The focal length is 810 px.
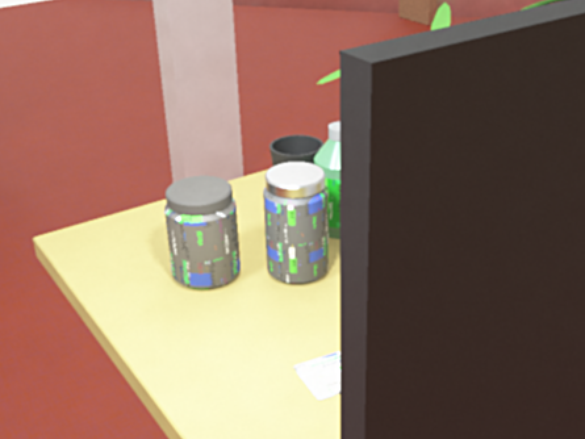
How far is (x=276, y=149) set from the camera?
39.84 inches

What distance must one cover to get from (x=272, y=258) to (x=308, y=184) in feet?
0.323

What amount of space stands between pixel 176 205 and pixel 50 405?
1.039m

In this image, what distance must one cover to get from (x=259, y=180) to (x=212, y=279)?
0.285 metres

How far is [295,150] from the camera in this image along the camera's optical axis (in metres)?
1.027

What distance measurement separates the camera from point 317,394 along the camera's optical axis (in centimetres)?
72.2

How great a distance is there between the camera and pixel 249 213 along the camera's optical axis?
104.0 cm

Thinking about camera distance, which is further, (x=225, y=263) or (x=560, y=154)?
(x=225, y=263)

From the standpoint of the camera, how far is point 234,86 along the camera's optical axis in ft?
8.054

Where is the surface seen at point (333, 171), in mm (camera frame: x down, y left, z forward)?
(-55, -47, 934)

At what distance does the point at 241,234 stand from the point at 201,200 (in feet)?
0.531

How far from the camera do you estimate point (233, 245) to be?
87.3 cm

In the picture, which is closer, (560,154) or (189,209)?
(560,154)

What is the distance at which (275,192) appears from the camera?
83.9 cm

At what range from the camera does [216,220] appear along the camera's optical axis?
0.841m

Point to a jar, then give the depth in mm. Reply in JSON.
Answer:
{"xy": [296, 222], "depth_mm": 844}

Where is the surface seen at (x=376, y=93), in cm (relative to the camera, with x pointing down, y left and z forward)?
(-4.7, -3.1, 30.2)
